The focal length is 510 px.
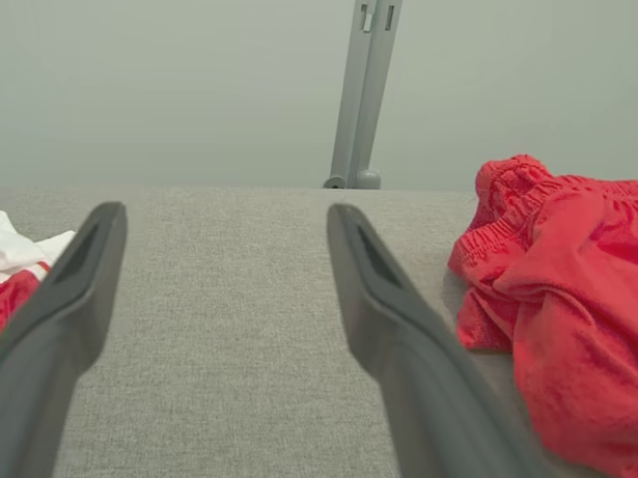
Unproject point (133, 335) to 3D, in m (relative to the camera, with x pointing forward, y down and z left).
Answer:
(0.282, 0.056, 0.105)

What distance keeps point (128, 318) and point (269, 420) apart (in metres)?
0.103

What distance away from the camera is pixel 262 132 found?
0.766 m

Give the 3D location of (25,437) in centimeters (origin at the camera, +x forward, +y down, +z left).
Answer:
(5.9, 2.5, 3.6)

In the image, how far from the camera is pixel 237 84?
28.30 inches

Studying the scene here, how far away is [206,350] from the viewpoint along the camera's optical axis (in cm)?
28.1

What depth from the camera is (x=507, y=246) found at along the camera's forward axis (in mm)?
313

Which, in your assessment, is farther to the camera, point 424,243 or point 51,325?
point 424,243

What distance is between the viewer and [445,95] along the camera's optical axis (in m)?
0.818

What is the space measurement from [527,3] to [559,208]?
0.607 m

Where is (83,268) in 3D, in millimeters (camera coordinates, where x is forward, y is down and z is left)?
(82, 5, 40)

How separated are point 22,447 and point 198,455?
7.44 inches

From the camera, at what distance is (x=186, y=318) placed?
0.299 metres

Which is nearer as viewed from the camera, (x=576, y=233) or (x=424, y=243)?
(x=576, y=233)

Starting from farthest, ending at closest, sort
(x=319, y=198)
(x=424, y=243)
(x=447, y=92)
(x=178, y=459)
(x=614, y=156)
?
(x=614, y=156) → (x=447, y=92) → (x=319, y=198) → (x=424, y=243) → (x=178, y=459)

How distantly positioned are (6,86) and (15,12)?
0.105 meters

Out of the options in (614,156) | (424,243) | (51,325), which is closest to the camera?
(51,325)

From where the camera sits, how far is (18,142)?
2.224 feet

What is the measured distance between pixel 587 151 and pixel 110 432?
906mm

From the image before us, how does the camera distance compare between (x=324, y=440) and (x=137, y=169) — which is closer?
(x=324, y=440)

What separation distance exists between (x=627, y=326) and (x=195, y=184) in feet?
2.087

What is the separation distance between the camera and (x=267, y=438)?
0.804 feet

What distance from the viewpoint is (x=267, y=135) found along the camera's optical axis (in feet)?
2.531
